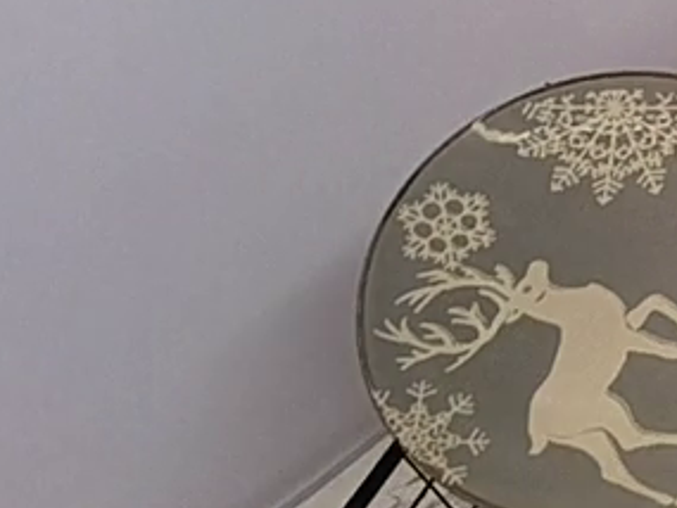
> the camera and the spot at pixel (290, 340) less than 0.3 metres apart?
no
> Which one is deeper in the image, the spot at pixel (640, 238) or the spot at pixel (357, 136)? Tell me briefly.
The spot at pixel (357, 136), it's more distant.
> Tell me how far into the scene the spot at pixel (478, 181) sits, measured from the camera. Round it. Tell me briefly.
It's roughly 0.36 metres from the lens.
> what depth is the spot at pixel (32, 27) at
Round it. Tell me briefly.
I'd estimate 0.52 metres.
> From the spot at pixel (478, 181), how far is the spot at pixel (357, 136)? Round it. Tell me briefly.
Approximately 0.30 metres.
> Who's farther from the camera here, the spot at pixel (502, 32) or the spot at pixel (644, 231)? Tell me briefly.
The spot at pixel (502, 32) lies farther out.
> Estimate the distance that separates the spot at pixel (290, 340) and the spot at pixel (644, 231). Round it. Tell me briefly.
Roughly 0.42 metres in a straight line.
